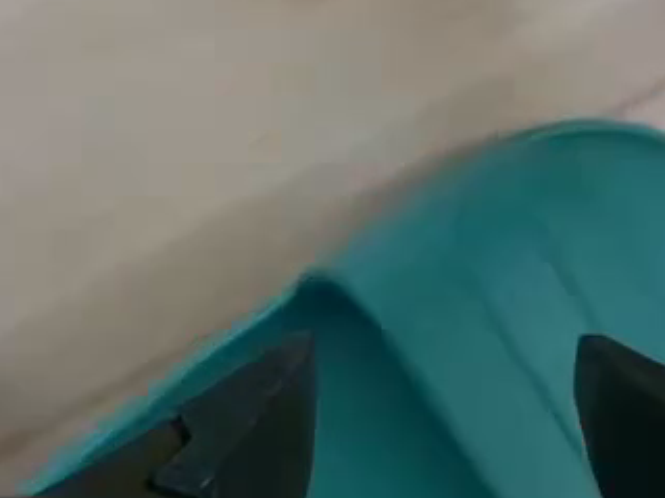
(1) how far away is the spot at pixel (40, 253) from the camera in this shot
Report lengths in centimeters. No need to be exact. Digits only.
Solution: 21
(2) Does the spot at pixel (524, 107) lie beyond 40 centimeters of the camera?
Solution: No
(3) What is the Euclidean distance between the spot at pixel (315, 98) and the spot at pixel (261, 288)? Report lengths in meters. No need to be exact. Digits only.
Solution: 0.07
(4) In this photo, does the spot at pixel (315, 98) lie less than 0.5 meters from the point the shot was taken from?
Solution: Yes
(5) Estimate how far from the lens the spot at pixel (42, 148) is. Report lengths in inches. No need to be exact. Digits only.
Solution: 8
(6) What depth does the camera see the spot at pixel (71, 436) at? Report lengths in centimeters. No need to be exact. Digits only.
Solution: 22
